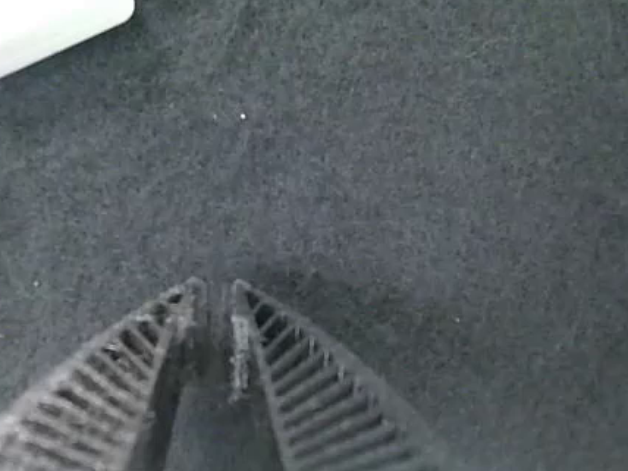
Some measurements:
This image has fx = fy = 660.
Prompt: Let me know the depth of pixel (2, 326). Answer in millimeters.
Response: 135 mm

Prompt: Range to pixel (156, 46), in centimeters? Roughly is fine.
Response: 14 cm

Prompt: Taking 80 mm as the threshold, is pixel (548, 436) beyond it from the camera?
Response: yes

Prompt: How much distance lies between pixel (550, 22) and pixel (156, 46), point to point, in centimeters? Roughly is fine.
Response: 9 cm

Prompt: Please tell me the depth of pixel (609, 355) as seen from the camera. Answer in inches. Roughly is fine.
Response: 6 in

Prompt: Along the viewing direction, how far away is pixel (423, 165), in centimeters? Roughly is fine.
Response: 15 cm

